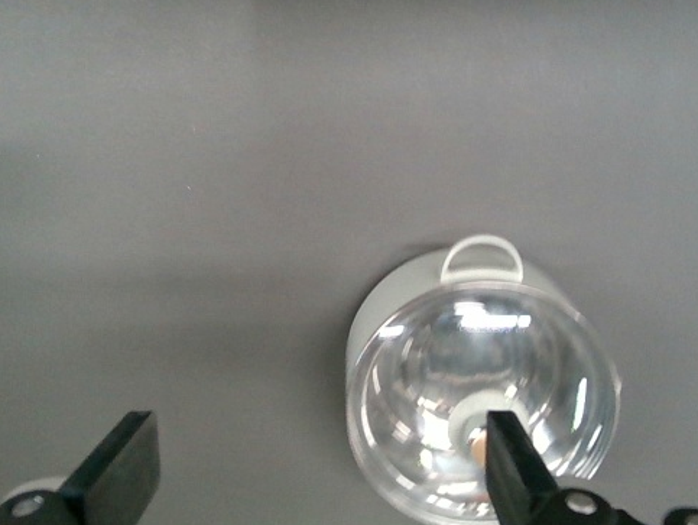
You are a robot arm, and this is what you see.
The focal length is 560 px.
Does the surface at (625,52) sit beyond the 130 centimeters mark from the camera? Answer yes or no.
no
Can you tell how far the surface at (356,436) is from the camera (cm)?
51.4 centimeters or so.
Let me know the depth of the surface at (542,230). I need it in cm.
Roughly 58.8 centimeters from the viewpoint.
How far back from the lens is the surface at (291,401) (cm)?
The camera is 64.2 centimeters from the surface at (291,401).
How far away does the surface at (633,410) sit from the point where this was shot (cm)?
Approximately 63.6 centimeters.
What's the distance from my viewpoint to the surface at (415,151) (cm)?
That's 57.0 centimeters.
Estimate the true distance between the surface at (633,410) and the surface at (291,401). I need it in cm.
I get 38.6 centimeters.
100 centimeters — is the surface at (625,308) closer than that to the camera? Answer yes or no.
yes
